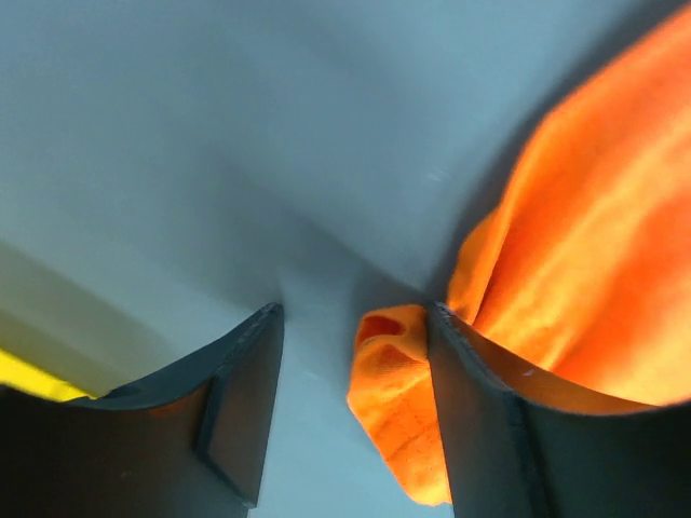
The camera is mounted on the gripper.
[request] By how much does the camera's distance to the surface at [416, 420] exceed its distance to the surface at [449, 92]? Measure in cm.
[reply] approx. 4.2 cm
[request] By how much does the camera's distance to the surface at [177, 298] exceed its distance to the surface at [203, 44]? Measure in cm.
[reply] approx. 3.6 cm
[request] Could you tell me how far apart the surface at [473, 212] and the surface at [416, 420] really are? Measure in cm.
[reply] approx. 8.2 cm
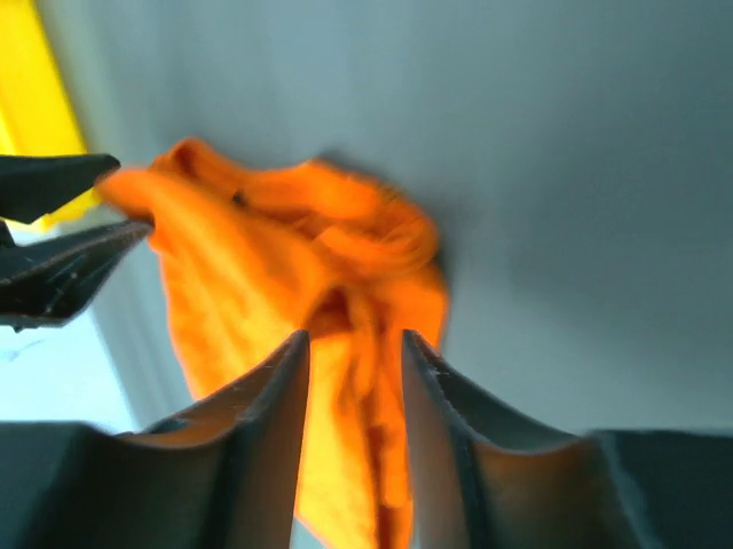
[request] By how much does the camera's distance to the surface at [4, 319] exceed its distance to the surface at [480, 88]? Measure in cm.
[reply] approx. 10.5 cm
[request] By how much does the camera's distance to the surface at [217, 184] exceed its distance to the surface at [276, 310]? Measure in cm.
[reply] approx. 5.5 cm
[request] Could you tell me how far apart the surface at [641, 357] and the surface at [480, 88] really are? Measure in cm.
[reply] approx. 9.3 cm
